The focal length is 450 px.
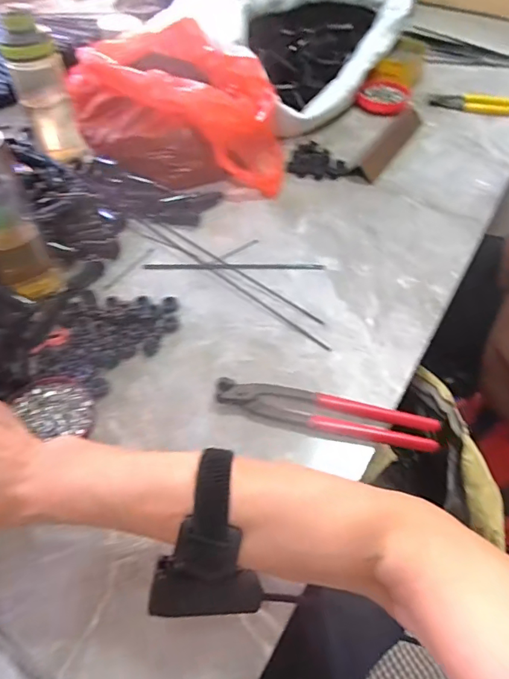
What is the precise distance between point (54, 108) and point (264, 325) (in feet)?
1.55

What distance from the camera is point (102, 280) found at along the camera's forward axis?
0.52 meters

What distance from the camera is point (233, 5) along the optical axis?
2.290ft

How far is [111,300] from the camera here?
49.8 centimetres

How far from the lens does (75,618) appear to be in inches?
12.54

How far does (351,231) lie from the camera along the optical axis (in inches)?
23.12

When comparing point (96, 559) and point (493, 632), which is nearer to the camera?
point (493, 632)

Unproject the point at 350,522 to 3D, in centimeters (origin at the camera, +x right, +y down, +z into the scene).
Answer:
(5.2, 9.9, 24.5)

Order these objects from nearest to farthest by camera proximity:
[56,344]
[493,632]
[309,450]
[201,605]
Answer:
[493,632] → [201,605] → [309,450] → [56,344]

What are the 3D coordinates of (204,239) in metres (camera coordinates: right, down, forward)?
(-0.064, -0.127, 0.572)

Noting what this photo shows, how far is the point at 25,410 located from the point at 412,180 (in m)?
0.58

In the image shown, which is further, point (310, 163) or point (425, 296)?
point (310, 163)

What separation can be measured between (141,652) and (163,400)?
7.77 inches

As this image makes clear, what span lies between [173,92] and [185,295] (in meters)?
0.26

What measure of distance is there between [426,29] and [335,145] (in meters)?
0.58

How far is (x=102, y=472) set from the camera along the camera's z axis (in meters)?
0.27

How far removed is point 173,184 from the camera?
636 mm

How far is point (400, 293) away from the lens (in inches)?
20.30

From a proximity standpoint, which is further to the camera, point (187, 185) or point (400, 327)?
point (187, 185)

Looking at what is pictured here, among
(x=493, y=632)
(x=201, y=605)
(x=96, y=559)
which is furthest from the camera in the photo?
(x=96, y=559)

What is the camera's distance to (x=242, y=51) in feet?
2.20

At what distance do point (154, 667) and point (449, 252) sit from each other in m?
0.52

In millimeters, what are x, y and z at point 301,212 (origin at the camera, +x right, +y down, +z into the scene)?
(64, -171, 609)
